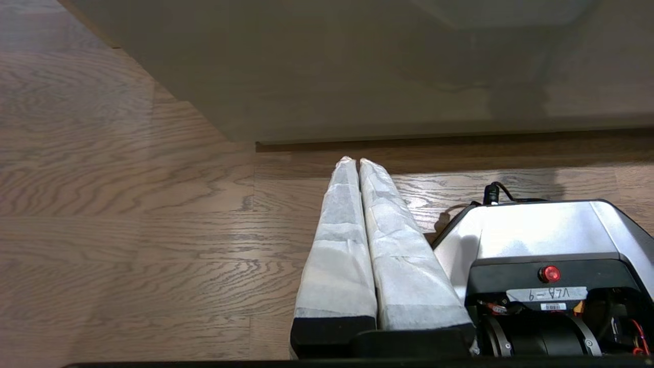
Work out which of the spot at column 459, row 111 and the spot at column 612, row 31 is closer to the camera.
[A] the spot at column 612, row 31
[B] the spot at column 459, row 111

A

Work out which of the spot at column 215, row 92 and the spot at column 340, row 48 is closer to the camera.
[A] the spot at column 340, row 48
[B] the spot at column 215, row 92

A

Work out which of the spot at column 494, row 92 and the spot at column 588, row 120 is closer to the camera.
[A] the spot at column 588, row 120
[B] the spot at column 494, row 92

B

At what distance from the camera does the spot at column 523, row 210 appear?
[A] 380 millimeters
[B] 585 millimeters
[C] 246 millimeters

B

